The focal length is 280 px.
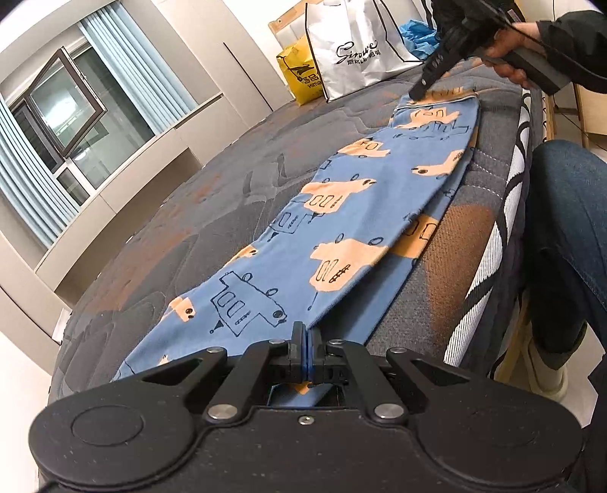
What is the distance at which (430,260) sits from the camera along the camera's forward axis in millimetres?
164

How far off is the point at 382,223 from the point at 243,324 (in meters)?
0.128

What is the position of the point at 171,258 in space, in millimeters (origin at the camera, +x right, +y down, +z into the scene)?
(-260, -6, 493)

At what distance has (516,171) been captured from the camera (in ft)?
0.576

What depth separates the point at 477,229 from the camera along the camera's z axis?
0.164 metres

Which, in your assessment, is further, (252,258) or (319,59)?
(319,59)

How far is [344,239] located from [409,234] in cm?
5.2

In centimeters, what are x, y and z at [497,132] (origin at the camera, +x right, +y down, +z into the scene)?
(19.8, -13.5, 22.7)

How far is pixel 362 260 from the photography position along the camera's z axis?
0.185 meters

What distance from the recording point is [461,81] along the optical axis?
39.8 centimetres

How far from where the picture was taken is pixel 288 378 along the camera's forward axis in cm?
10.7

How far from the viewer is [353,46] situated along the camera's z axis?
638mm

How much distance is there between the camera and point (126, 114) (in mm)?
2000

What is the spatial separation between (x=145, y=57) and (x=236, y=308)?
8.672 feet

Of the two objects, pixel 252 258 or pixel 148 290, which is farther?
pixel 148 290

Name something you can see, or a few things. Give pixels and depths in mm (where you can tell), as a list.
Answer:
- grey mattress (190,212)
- white shopping bag (357,49): 643 mm
- yellow bag (300,76): 907 mm

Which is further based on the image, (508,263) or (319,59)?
(319,59)

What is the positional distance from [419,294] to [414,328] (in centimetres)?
2.2
